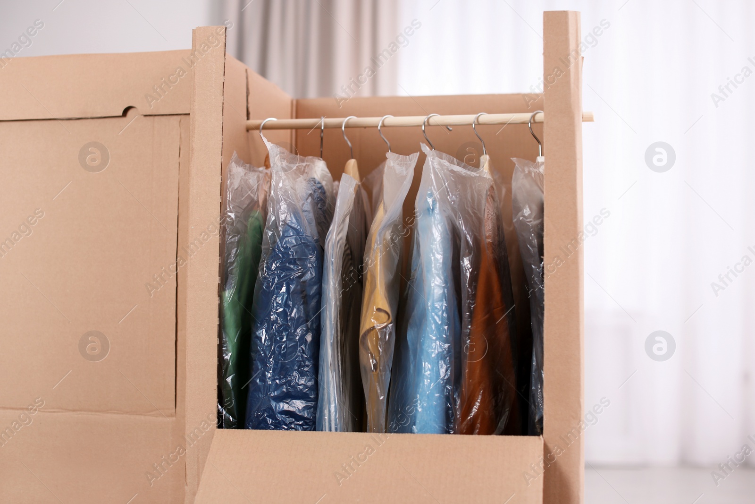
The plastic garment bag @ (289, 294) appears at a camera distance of 1.29 m.
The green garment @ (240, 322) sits 1.33 m from the camera.
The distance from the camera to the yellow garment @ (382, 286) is 1.28 m.
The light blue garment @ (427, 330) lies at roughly 1.27 m from the camera.
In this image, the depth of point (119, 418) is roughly 1.44 m.
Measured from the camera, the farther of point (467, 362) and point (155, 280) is point (155, 280).
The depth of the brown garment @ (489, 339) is 1.28 m.
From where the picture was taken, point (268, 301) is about 1.29 m away.
